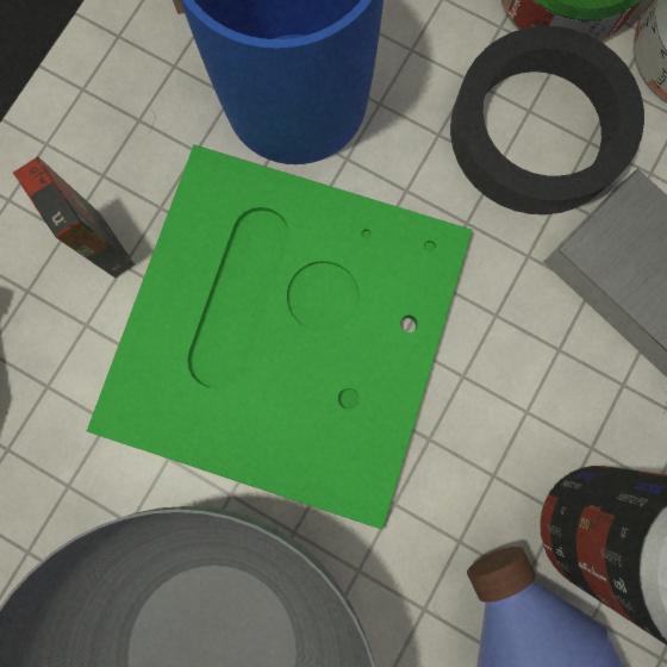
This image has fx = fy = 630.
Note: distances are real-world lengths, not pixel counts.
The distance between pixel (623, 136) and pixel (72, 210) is 29 centimetres.
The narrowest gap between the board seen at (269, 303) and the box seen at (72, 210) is 1 centimetre.
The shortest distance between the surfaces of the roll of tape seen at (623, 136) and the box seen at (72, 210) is 20 centimetres.
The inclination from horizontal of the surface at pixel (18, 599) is 87°.
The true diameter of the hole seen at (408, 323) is 1 centimetre.
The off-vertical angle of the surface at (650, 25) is 1°.
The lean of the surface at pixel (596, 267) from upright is 90°.
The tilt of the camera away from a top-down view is 8°.
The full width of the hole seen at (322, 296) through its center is 4 centimetres.
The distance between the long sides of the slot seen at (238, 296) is 3 centimetres.
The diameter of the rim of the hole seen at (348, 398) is 1 centimetre.
